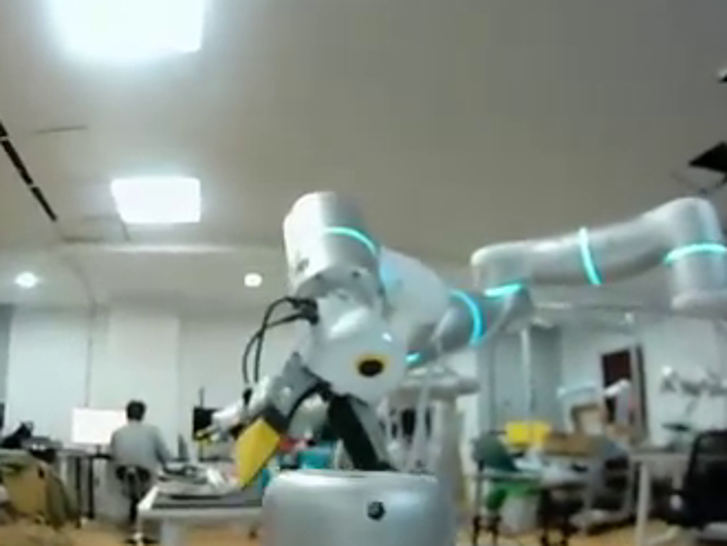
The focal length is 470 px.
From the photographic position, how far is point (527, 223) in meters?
3.920

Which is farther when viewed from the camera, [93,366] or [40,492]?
[93,366]

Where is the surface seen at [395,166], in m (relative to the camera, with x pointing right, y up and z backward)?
(0.233, 0.720, -3.093)

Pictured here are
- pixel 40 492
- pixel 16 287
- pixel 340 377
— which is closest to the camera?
pixel 340 377

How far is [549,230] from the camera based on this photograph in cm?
399.4

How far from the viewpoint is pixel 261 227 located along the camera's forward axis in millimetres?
3790

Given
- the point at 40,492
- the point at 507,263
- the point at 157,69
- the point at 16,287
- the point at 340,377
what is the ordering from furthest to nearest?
the point at 16,287, the point at 40,492, the point at 157,69, the point at 507,263, the point at 340,377

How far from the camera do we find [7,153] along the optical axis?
216.3cm

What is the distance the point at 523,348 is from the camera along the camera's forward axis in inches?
193.65

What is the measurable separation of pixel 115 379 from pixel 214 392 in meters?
1.064

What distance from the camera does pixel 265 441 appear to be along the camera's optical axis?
0.303 meters

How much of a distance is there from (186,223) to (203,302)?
57.93 inches

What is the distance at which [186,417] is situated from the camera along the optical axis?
4.312 meters

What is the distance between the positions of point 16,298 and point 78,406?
1435 mm

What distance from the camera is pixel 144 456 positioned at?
3364 millimetres

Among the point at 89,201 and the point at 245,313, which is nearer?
the point at 89,201

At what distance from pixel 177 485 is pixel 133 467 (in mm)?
2509

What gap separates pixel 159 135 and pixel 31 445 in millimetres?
3407

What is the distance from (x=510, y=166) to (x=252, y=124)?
1706 millimetres

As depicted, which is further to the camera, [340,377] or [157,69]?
[157,69]

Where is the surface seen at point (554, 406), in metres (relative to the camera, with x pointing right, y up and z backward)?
(2.175, -1.334, -4.759)

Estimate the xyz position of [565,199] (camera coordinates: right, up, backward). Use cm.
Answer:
(162.4, 65.2, -348.8)

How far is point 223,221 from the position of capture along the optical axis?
11.824 ft
